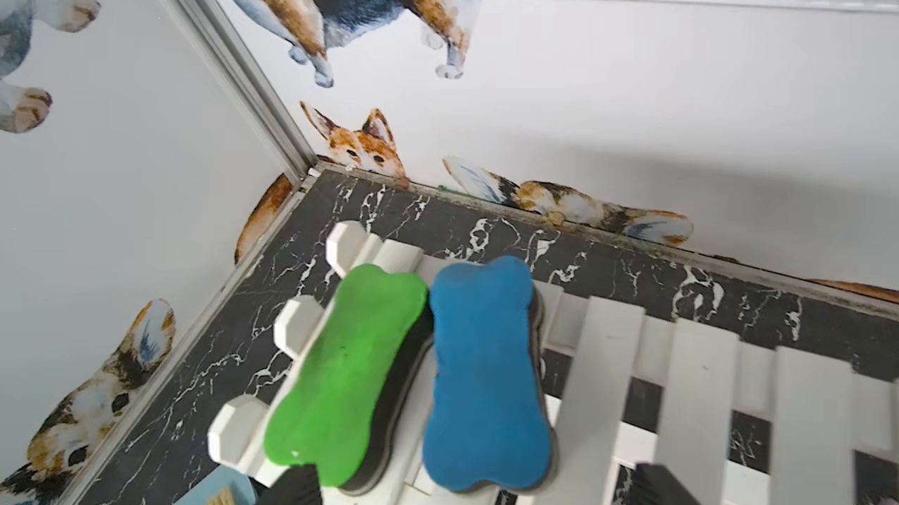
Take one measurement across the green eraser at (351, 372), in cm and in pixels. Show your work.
Actual size: about 3.8 cm
Edges: (308, 352), (404, 397)
Size in pixels = sqrt((404 - 308)^2 + (397 - 352)^2) = 106 px
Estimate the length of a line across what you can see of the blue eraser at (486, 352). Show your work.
Actual size: about 6.7 cm
Edges: (484, 264), (489, 481)
Size in pixels = sqrt((489 - 484)^2 + (481 - 264)^2) = 217 px
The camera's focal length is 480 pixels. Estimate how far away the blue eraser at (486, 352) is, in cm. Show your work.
Depth = focal length * actual size / size in pixels = 480 * 6.7 / 217 = 14.8 cm
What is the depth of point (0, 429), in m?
0.472
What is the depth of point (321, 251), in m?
0.611
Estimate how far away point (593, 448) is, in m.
0.154
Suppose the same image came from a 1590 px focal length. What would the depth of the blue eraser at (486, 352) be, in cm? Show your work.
Depth = focal length * actual size / size in pixels = 1590 * 6.7 / 217 = 49.1 cm
